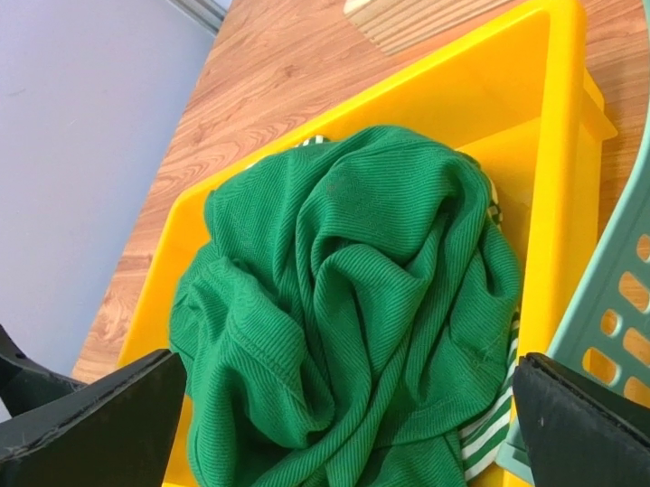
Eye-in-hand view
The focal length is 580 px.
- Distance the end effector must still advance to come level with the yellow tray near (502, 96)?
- approx. 0.196m
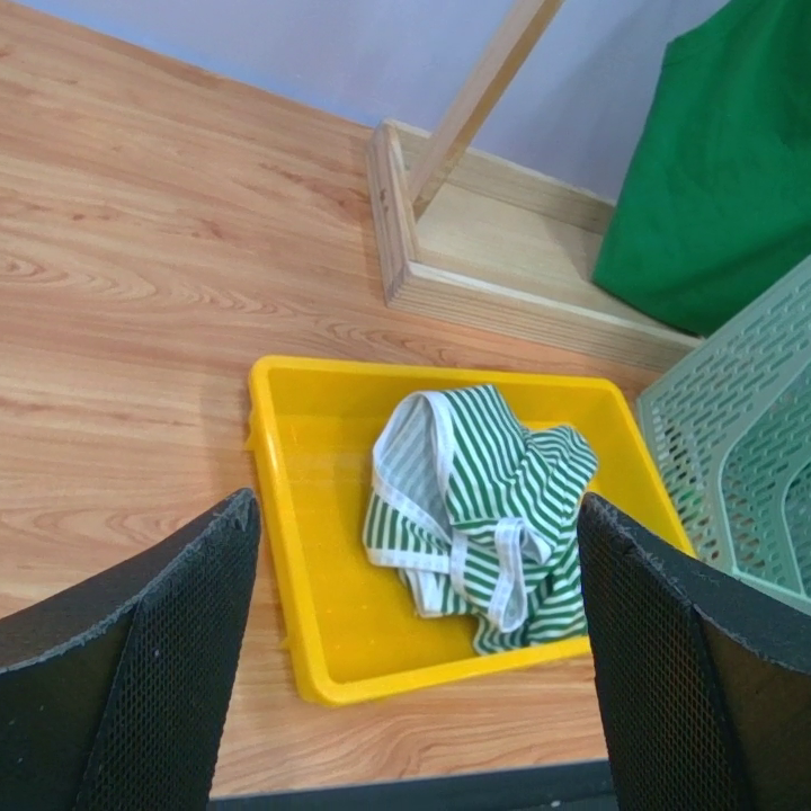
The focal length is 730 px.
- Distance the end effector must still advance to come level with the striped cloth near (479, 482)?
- approx. 0.221m
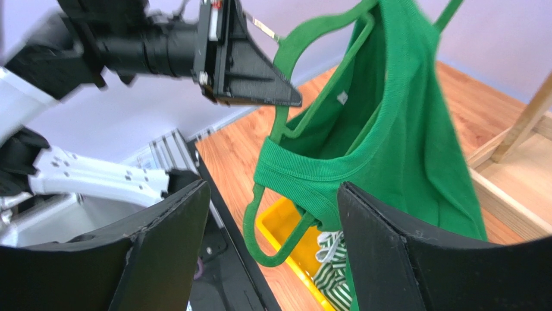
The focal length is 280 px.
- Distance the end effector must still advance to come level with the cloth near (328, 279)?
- approx. 0.051m
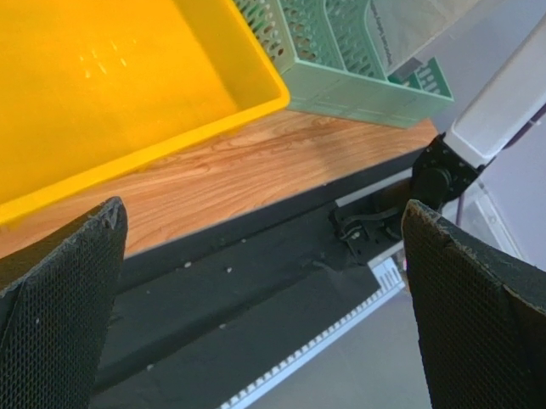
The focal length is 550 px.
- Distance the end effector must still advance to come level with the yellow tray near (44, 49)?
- approx. 0.295m
